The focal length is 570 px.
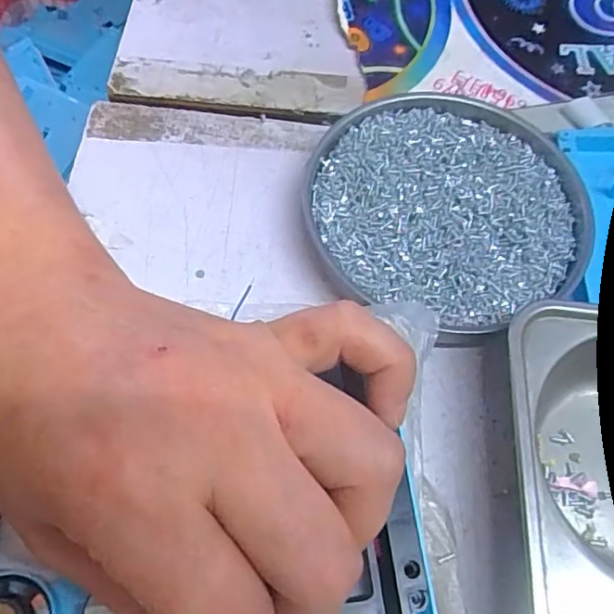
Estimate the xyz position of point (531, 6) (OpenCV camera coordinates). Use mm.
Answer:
(141, -188, 360)

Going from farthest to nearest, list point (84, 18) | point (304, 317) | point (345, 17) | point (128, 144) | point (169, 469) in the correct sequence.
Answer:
point (84, 18) > point (345, 17) > point (128, 144) > point (304, 317) > point (169, 469)

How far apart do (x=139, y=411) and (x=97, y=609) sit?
89 millimetres

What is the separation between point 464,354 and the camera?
0.875 feet

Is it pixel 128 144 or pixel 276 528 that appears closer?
pixel 276 528

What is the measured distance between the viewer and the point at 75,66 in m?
0.876

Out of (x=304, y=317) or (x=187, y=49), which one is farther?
(x=187, y=49)

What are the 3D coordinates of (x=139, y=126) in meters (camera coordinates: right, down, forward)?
(-0.092, -0.099, 0.315)

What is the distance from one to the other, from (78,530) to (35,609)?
0.082 m

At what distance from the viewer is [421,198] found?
0.293 m

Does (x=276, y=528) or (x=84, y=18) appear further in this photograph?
(x=84, y=18)

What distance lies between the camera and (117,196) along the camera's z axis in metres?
0.296

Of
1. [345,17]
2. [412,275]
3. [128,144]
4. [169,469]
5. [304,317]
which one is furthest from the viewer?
[345,17]

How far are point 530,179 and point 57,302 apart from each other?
236mm

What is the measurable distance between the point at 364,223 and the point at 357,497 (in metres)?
0.171

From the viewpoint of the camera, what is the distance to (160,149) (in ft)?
1.019

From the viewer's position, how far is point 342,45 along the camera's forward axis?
34.4 cm

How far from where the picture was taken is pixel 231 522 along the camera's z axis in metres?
0.125

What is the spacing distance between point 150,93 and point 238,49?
0.060 metres

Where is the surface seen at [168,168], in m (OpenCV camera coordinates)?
(-0.074, -0.074, 0.306)

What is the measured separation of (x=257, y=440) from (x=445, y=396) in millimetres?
145

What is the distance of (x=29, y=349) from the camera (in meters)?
0.145

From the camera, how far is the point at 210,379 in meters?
0.134
